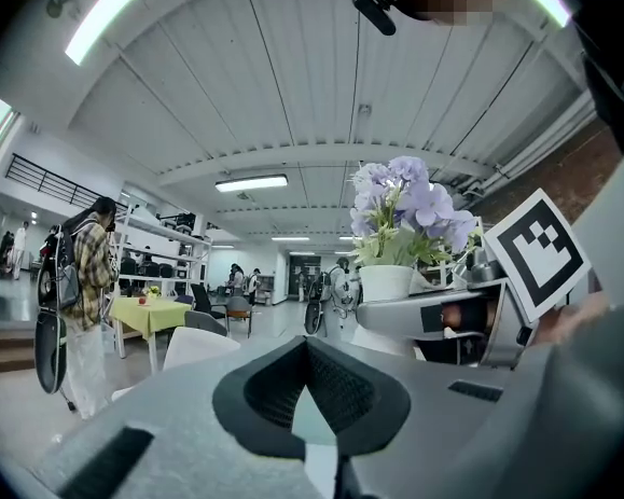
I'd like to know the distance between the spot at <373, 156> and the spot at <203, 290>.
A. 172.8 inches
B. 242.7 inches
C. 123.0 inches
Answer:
C
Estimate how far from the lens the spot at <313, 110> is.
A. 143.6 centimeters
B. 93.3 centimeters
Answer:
A
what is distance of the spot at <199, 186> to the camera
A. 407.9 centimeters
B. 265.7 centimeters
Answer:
B
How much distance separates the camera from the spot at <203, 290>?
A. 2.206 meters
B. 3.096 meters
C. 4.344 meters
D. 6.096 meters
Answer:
A
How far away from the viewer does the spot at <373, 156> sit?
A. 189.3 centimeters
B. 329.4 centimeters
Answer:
A
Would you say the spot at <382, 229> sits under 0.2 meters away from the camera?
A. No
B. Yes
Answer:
B
